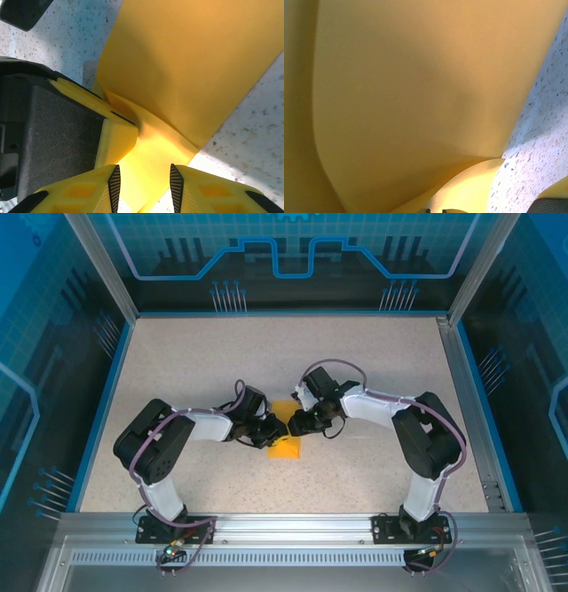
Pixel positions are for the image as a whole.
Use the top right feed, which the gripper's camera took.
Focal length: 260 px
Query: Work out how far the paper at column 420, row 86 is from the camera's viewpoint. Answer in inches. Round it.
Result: 3 inches
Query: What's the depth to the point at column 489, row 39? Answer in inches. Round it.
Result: 3 inches
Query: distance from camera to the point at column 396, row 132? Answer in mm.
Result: 68 millimetres
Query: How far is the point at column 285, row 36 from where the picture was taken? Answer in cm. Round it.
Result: 4 centimetres
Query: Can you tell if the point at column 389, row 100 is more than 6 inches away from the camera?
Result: no
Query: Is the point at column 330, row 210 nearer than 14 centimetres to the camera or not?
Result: yes
